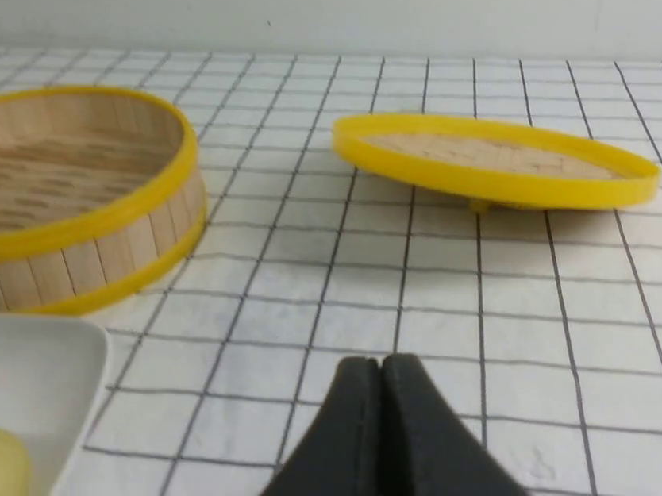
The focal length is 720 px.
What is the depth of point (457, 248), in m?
0.48
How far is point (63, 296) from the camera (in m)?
0.42
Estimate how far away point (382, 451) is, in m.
0.09
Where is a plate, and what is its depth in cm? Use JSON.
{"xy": [533, 157], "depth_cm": 55.9}
